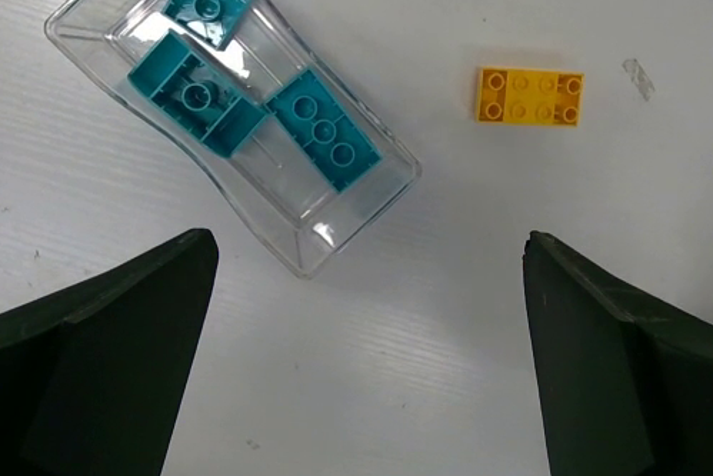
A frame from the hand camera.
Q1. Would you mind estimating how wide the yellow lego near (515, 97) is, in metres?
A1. roughly 0.030 metres

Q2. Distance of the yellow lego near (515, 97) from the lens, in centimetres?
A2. roughly 31.8 centimetres

